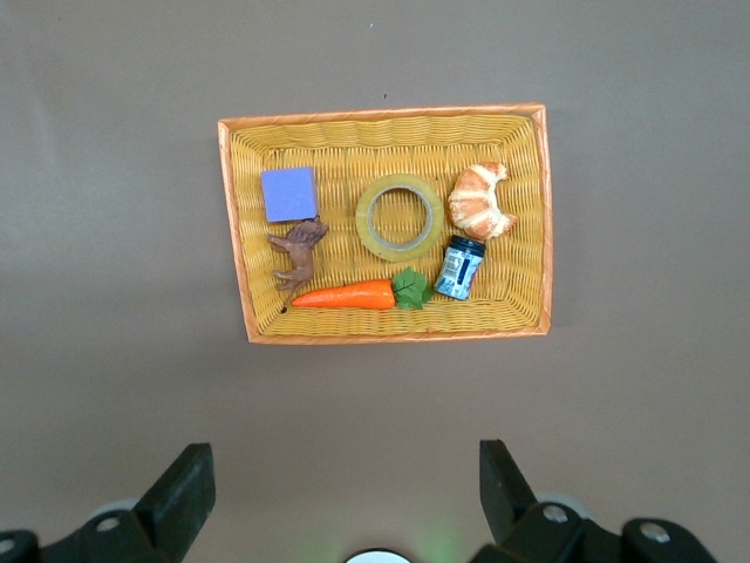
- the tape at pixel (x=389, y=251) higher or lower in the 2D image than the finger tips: Higher.
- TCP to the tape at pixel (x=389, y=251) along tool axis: 43 cm.
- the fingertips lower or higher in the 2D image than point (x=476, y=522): Higher.
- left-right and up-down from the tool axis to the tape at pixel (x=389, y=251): Right: 3 cm, then up: 5 cm.
